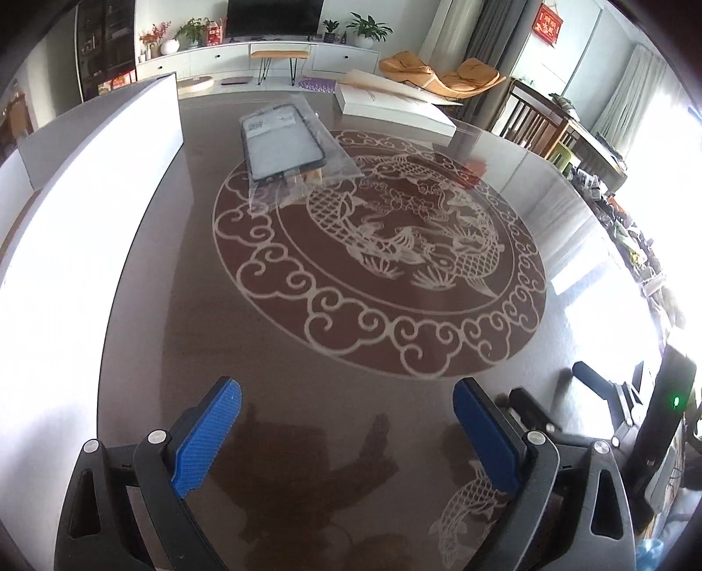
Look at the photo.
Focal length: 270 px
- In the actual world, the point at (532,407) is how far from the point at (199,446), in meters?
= 0.186
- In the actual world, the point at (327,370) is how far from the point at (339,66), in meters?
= 2.803
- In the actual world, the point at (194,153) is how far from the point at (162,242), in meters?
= 0.140
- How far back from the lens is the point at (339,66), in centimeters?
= 184.6
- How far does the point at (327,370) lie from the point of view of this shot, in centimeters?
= 15.4
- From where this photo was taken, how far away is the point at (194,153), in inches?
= 9.5
